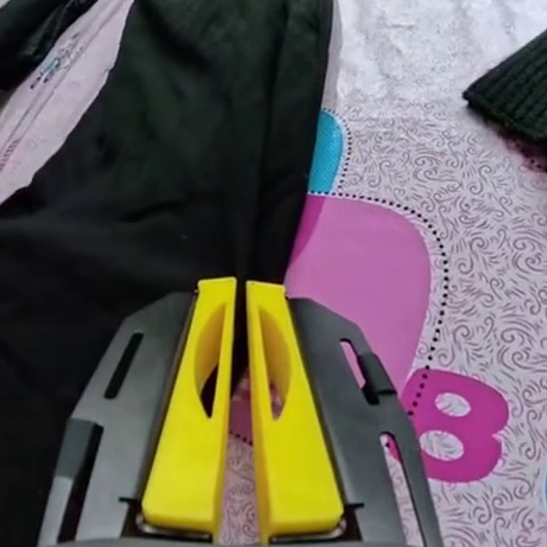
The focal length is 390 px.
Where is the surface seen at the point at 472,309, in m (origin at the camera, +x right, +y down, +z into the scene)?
(0.093, 0.016, 0.171)

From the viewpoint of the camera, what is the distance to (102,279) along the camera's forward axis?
26.6cm

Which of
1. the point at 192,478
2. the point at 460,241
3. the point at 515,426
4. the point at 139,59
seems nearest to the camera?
the point at 192,478

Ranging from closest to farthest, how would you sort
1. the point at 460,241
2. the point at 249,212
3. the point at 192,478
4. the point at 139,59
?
the point at 192,478, the point at 460,241, the point at 249,212, the point at 139,59

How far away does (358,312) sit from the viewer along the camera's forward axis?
19.7cm

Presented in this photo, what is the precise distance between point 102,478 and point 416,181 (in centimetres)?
21.0

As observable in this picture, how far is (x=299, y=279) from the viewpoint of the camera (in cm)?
22.1

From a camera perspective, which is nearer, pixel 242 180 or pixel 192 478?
pixel 192 478

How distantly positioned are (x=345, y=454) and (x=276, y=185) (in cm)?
19.1

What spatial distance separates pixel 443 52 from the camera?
0.244m

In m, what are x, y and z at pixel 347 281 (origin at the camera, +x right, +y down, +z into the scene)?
(0.039, 0.004, 0.208)

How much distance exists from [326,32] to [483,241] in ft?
0.722

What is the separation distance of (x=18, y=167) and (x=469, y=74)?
0.644 m

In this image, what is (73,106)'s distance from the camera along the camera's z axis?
546 millimetres

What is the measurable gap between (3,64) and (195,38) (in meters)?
1.063

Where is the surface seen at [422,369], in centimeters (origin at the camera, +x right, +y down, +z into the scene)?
(6.9, 4.3, 17.1)

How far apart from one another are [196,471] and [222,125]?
0.846ft

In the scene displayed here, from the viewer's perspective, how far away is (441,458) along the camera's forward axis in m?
0.150

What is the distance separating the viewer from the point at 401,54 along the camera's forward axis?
0.261 meters

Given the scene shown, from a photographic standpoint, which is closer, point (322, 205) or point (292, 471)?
point (292, 471)

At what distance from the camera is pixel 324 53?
28.0cm

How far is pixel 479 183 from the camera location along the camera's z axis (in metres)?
0.195

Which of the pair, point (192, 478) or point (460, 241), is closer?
point (192, 478)
